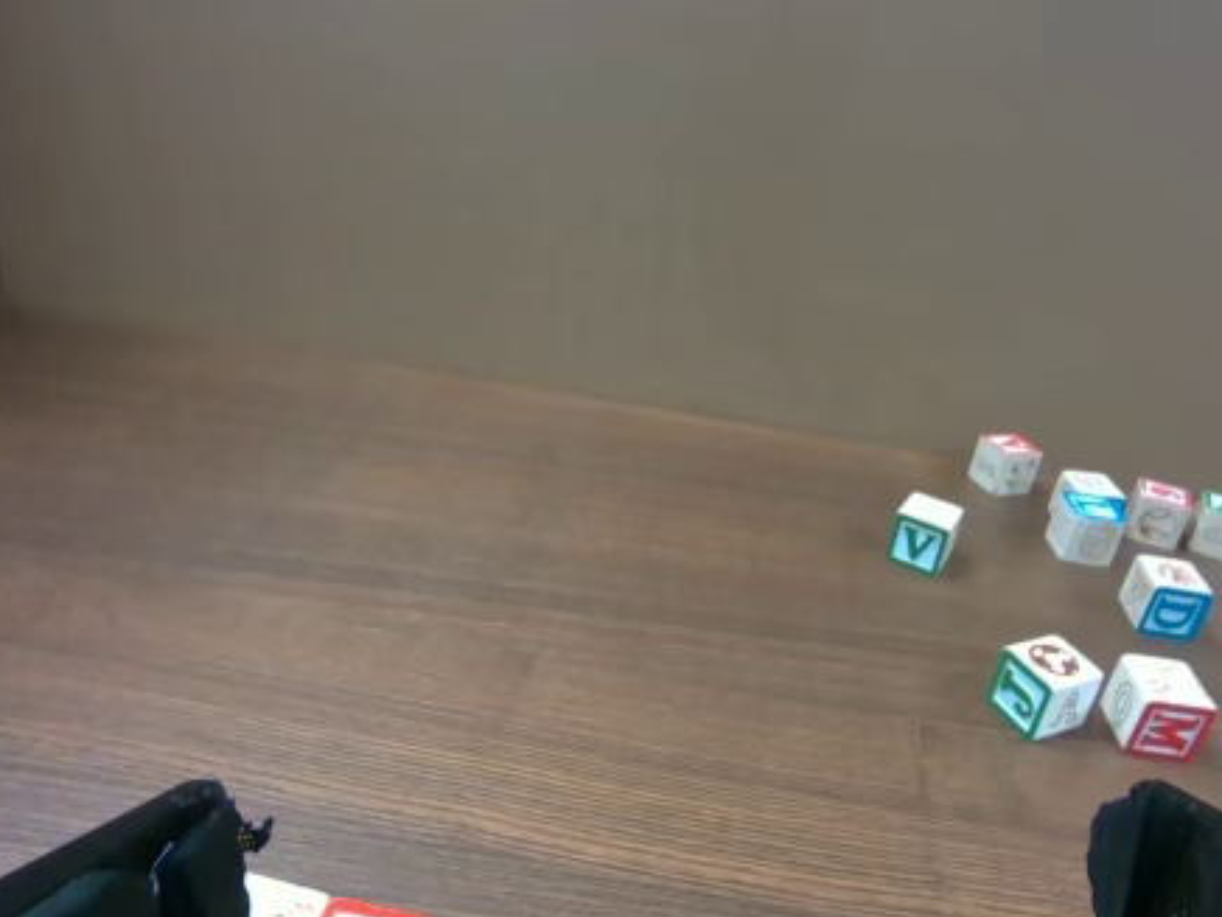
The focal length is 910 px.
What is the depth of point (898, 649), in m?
0.424
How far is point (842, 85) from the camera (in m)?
0.529
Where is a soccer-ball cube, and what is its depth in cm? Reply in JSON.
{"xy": [1167, 593], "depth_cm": 45.3}
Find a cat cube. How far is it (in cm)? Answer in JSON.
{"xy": [1049, 677], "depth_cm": 37.2}
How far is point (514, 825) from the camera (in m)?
0.308
